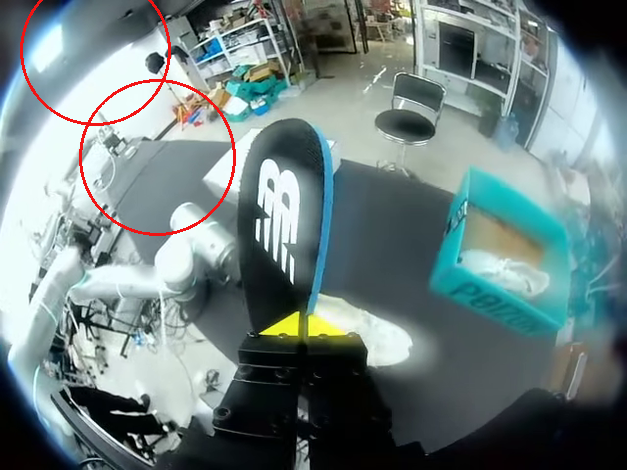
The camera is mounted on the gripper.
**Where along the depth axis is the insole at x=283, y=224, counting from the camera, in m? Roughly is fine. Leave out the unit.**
0.13

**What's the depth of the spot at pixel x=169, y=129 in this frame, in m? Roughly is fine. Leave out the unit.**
3.56

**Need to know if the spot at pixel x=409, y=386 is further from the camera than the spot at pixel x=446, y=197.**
No

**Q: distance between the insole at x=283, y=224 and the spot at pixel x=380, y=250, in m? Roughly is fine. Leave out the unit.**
0.42

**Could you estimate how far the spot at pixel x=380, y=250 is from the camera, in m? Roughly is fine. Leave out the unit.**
0.49

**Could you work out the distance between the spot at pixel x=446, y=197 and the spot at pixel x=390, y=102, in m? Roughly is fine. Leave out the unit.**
2.32

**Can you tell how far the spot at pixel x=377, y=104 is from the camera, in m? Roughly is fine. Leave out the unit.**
2.09

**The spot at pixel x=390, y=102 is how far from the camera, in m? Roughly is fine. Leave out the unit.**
2.07

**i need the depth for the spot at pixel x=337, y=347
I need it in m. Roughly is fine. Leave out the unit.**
0.08

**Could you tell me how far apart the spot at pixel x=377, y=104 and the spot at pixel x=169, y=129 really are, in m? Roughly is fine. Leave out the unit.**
4.42

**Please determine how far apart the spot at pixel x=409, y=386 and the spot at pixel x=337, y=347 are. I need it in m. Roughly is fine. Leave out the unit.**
0.43

